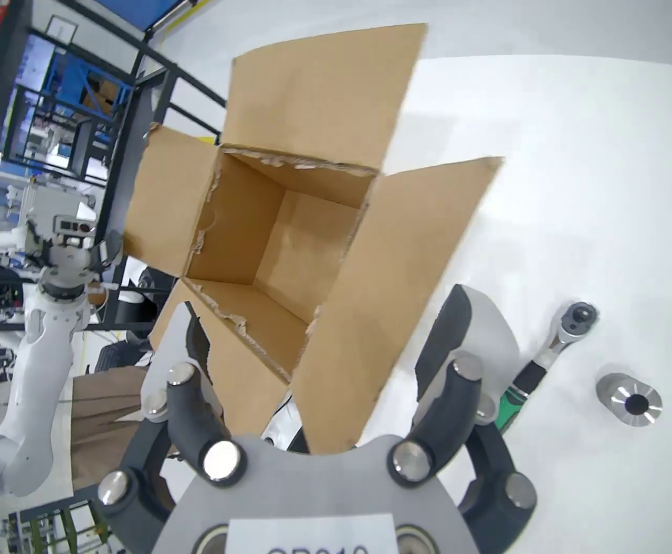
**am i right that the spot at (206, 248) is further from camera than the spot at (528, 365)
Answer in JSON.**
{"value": true}

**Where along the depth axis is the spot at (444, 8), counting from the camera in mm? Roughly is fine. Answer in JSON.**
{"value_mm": 1058}

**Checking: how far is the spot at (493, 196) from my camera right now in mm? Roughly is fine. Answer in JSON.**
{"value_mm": 309}

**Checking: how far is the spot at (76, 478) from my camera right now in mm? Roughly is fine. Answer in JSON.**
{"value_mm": 639}

